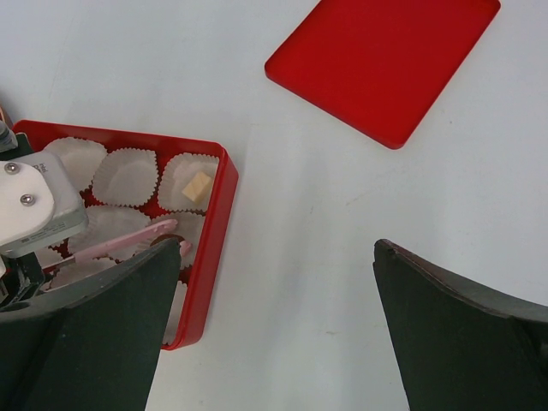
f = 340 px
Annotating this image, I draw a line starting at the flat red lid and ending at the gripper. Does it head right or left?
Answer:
Left
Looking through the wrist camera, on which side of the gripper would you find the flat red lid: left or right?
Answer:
Right
